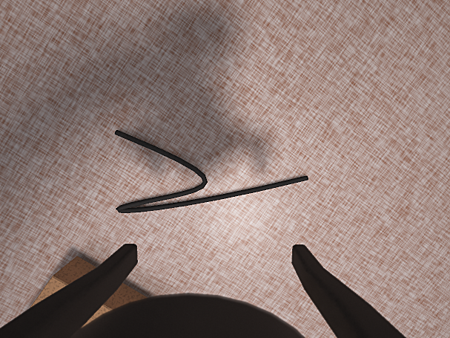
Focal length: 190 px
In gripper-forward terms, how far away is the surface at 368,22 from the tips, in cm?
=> 10 cm.
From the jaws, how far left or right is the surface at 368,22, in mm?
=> Right by 148 mm.
